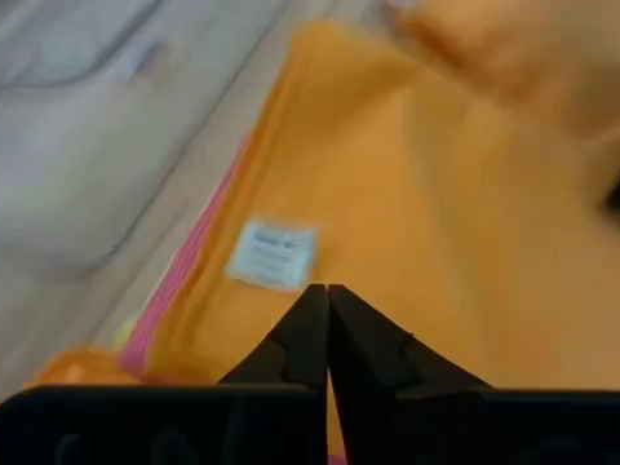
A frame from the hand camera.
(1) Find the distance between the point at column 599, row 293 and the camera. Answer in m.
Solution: 0.169
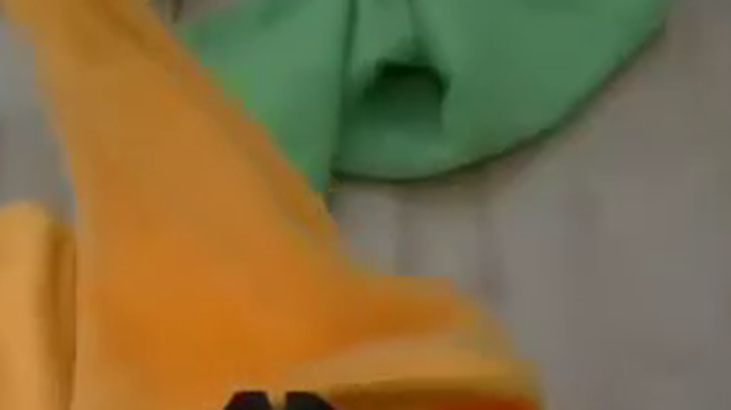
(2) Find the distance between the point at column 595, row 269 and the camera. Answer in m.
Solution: 0.407
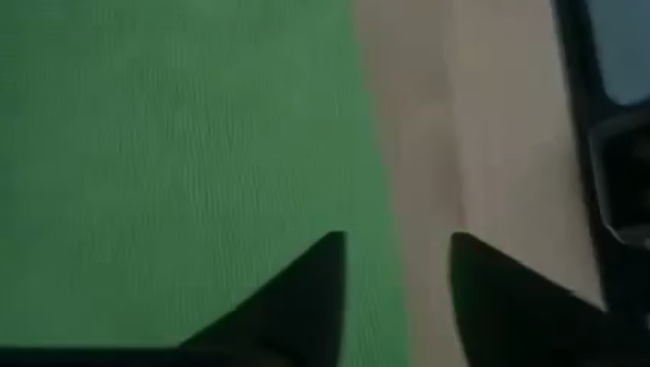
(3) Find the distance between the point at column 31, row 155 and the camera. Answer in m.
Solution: 0.146
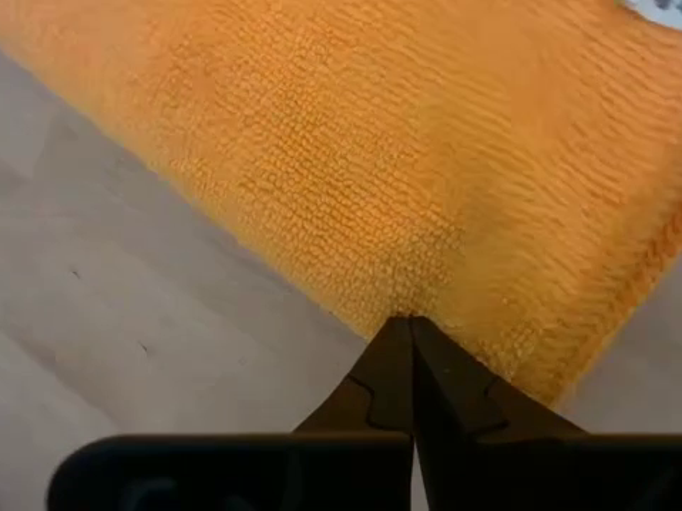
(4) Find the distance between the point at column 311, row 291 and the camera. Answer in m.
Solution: 0.114
